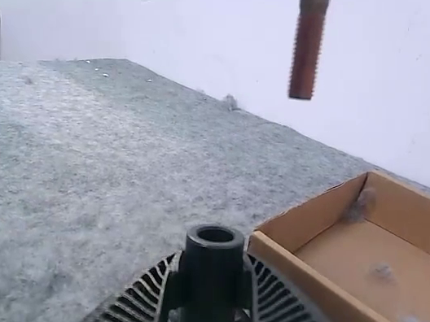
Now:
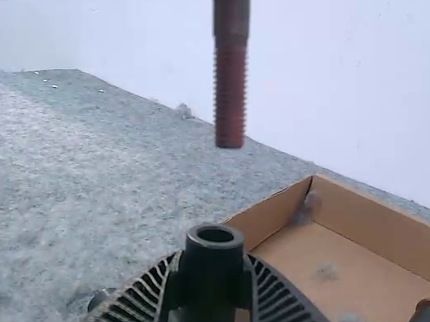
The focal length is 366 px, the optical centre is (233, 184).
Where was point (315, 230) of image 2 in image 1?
[368, 229]
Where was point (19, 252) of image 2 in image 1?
[79, 234]
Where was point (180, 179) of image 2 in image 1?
[228, 170]
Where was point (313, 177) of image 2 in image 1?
[368, 174]
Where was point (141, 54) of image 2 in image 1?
[189, 44]
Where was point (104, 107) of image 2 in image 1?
[153, 97]
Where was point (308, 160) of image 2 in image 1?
[357, 156]
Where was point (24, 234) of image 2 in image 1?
[82, 217]
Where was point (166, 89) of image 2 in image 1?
[213, 80]
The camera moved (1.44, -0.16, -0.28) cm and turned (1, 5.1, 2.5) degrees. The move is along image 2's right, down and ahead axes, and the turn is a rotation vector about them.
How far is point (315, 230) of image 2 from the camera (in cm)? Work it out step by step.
In image 1: (368, 229)
Lens distortion: small
With the camera's turn undone = (368, 229) rotated by (-1, -5.1, -2.5) degrees = (334, 229)
Parallax in x = 334 - 315 = 19 px
Pixels from centre = 334 - 233 = 101 px
Depth = (focal length * move right - pixels from centre * move ahead) / parallax = (366 * 1.44 - 101 * (-0.28)) / 19 = (527.04 - (-28.28)) / 19 = 555.32 / 19 = 29.2 cm
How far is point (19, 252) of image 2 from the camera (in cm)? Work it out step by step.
In image 1: (79, 234)
Lens distortion: small
With the camera's turn undone = (79, 234) rotated by (-1, -5.1, -2.5) degrees = (41, 251)
Parallax in x = 41 - 19 = 22 px
Pixels from centre = 41 - 233 = -192 px
Depth = (focal length * move right - pixels from centre * move ahead) / parallax = (366 * 1.44 - (-192) * (-0.28)) / 22 = (527.04 - 53.76) / 22 = 473.28 / 22 = 21.5 cm
